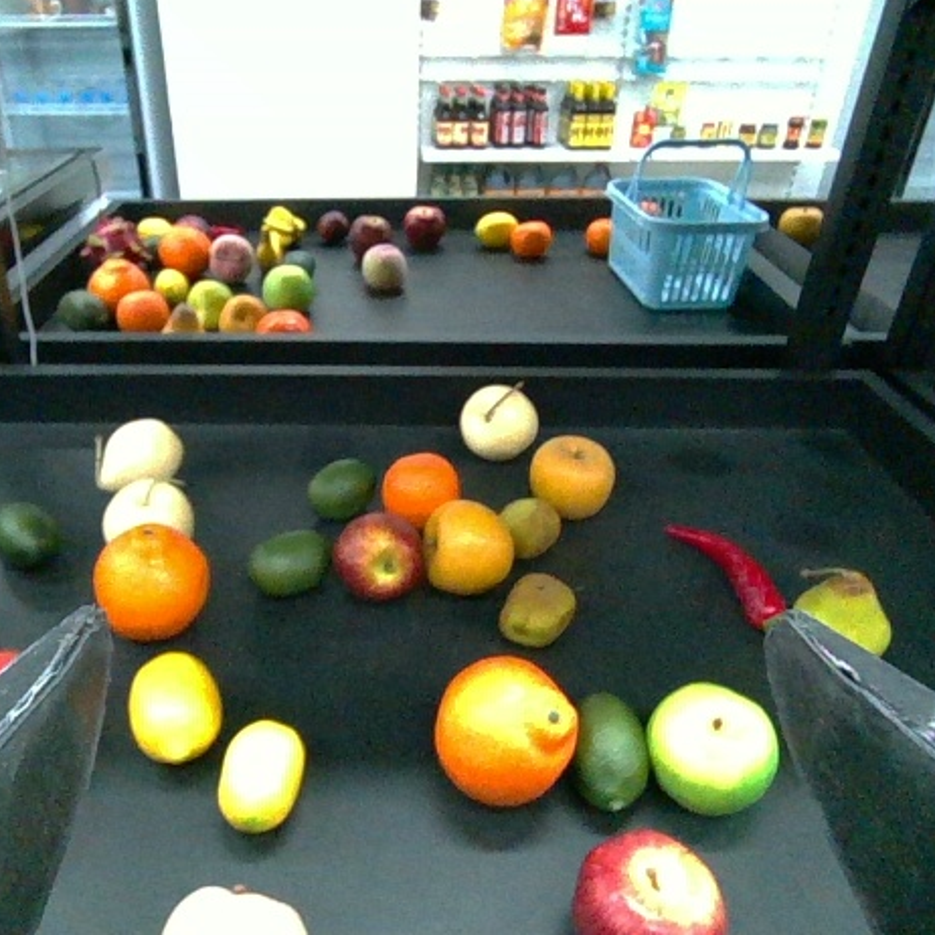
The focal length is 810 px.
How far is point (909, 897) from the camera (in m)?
0.078
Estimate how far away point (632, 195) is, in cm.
146.4
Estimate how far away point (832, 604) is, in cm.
62.9
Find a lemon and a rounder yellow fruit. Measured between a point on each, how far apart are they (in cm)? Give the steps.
Lemon: at (260, 776), depth ≈ 52.6 cm
Rounder yellow fruit: at (179, 705), depth ≈ 56.8 cm
Offset across the image ≈ 7.1 cm
Depth offset = 56.8 - 52.6 = 4.2 cm
Straight-line distance = √(offset across the image² + depth offset²) = √(7.1² + 4.2²) = 8.2 cm
